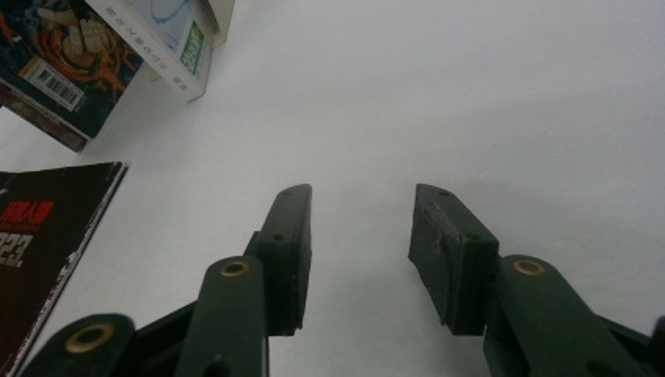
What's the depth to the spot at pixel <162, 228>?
The depth is 7.4 inches.
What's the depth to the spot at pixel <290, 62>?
The depth is 8.3 inches.
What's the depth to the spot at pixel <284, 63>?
The depth is 8.4 inches.
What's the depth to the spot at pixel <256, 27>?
The depth is 10.0 inches.
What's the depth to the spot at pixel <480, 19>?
The depth is 6.3 inches.
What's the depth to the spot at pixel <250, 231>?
The depth is 6.2 inches.
